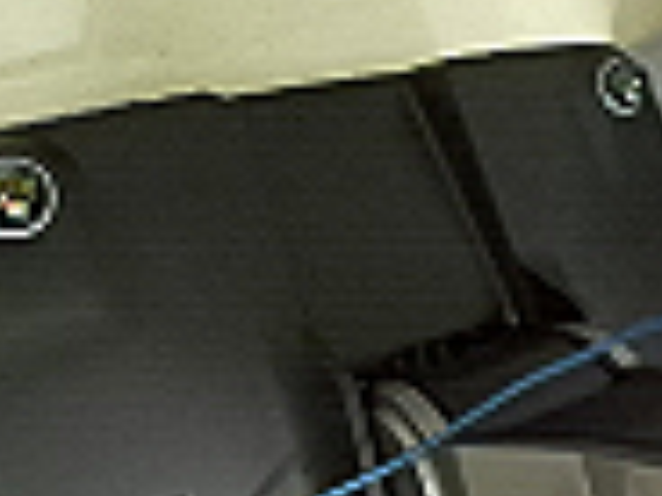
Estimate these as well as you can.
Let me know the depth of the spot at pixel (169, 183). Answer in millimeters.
The spot at pixel (169, 183) sits about 450 millimeters away.
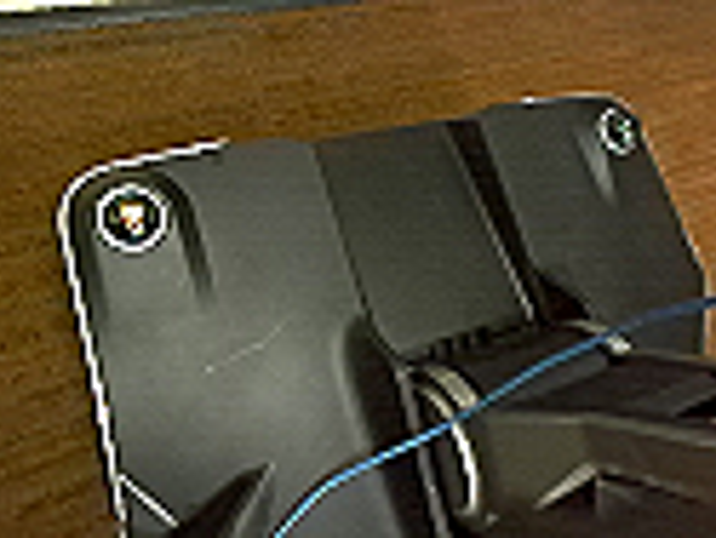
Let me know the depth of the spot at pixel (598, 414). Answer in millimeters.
The spot at pixel (598, 414) sits about 291 millimeters away.
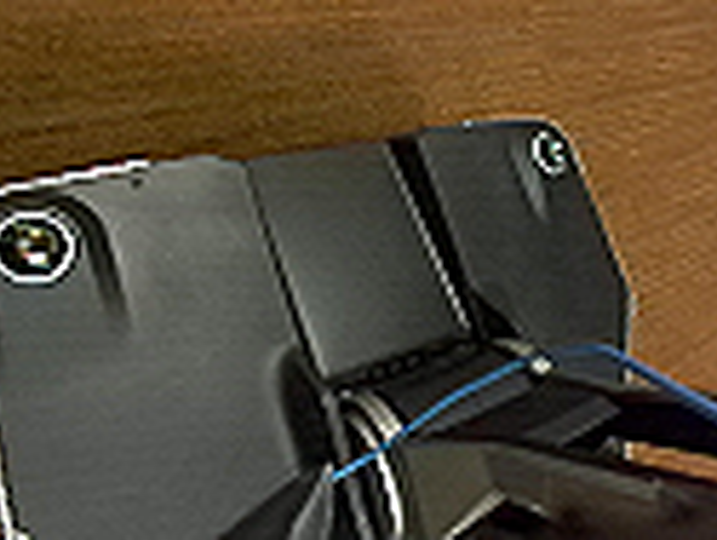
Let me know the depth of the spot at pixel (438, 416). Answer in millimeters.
The spot at pixel (438, 416) sits about 388 millimeters away.
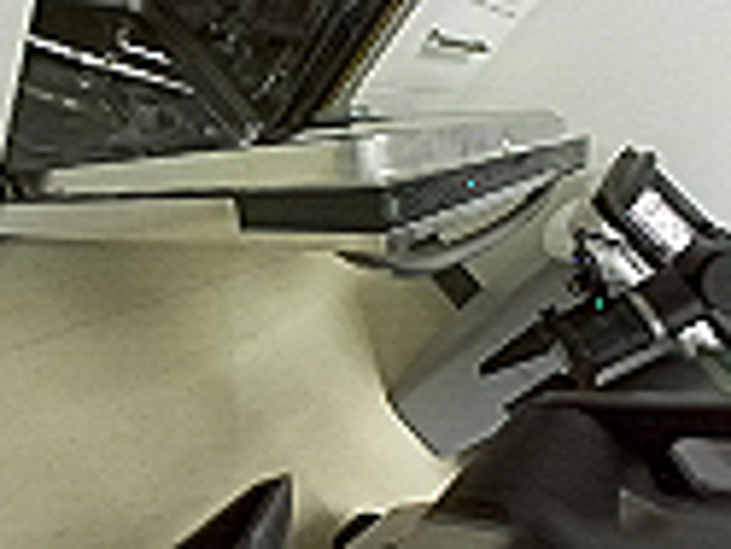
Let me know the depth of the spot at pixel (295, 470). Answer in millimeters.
The spot at pixel (295, 470) sits about 1011 millimeters away.
